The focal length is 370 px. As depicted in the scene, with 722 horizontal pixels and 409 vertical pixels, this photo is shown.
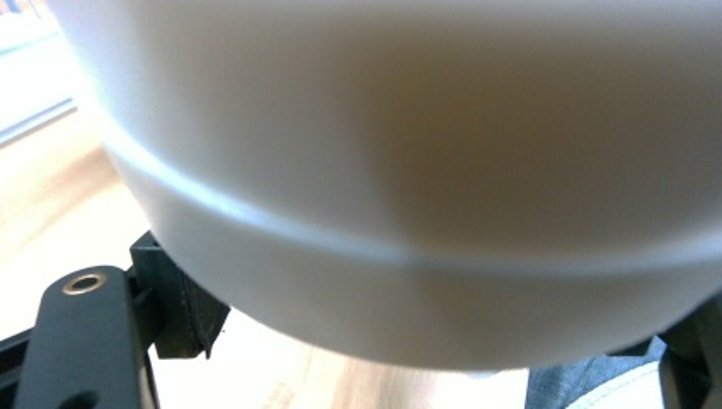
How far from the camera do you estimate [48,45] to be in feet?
0.985

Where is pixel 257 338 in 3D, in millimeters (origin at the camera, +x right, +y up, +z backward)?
(-44, -57, -158)

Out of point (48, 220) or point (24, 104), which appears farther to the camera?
point (24, 104)

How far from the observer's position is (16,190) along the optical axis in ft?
0.683

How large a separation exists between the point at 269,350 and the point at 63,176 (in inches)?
6.77

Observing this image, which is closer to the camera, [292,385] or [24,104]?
[292,385]

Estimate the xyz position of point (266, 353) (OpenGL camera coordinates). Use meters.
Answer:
(-0.039, -0.062, -0.153)

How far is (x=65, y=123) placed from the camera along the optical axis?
25.3 centimetres

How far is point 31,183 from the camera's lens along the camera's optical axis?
21.3cm

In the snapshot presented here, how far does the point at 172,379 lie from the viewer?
141 mm

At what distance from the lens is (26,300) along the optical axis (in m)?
0.163

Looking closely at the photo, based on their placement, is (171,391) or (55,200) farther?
(55,200)

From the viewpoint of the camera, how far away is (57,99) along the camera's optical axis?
261 millimetres

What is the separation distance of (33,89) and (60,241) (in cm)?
14.7

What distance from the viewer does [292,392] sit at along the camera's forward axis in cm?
14.5

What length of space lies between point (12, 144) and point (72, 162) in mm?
47

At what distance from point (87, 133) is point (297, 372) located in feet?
0.718

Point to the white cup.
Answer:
(409,171)
